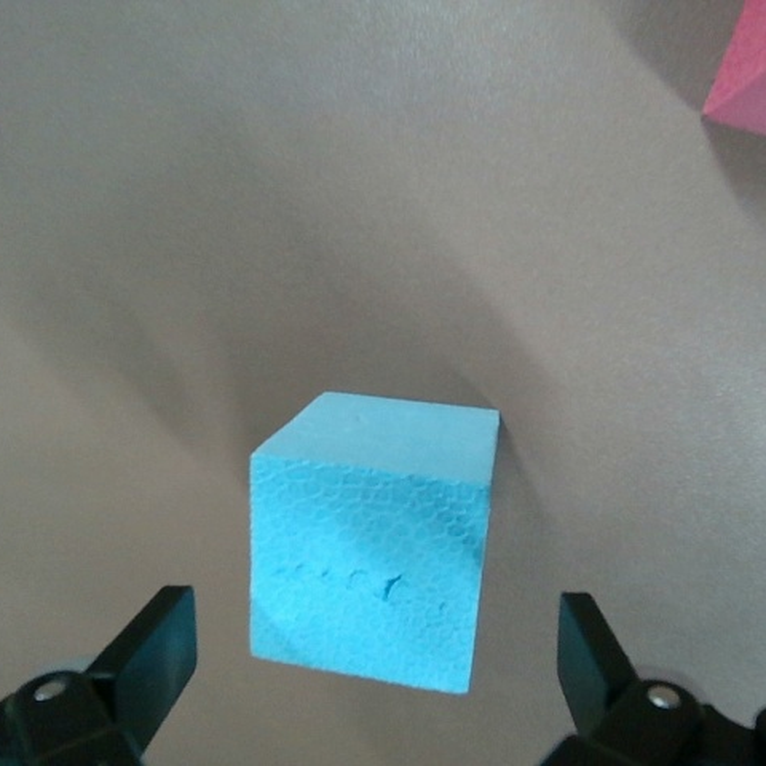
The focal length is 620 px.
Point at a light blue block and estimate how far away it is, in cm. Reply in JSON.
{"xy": [371, 487], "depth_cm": 14.8}
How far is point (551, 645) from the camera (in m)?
0.218
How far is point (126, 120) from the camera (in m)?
0.199
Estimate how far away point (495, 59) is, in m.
0.177
